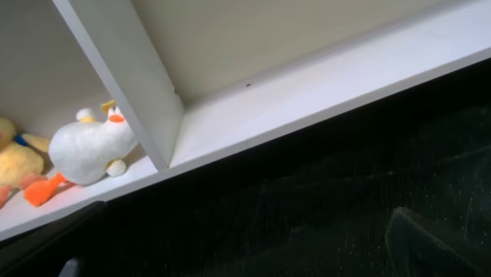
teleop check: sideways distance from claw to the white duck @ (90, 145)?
left: 19.1 cm
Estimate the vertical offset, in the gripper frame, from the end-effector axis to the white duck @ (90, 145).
down: 11.3 cm
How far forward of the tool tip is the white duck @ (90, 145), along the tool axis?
about 20.8 cm
